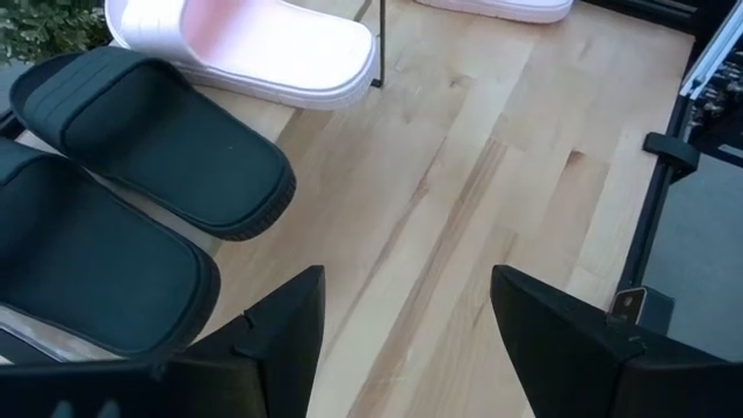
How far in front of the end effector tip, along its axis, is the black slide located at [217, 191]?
Approx. 10.5 cm
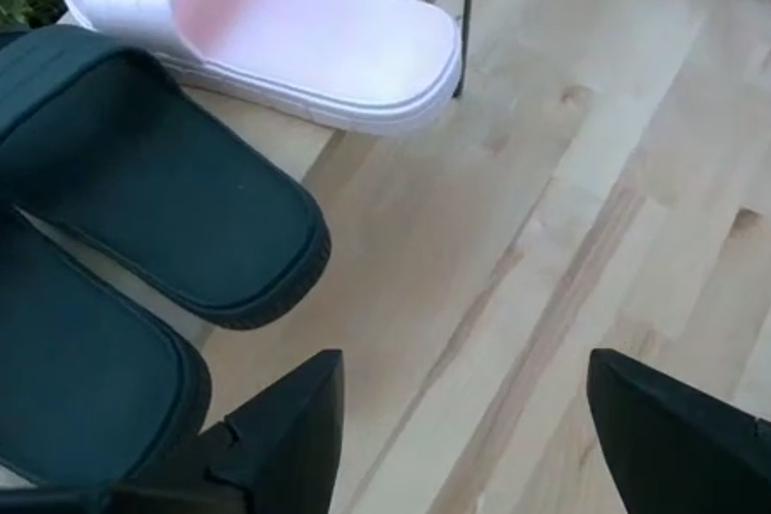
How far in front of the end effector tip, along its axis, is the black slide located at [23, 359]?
Approx. 9.5 cm
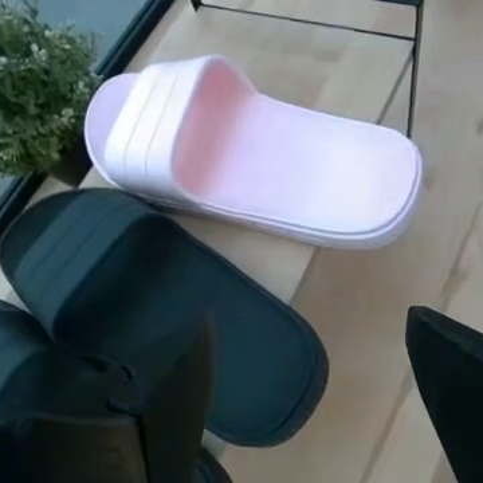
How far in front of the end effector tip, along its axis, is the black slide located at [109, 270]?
Approx. 9.4 cm
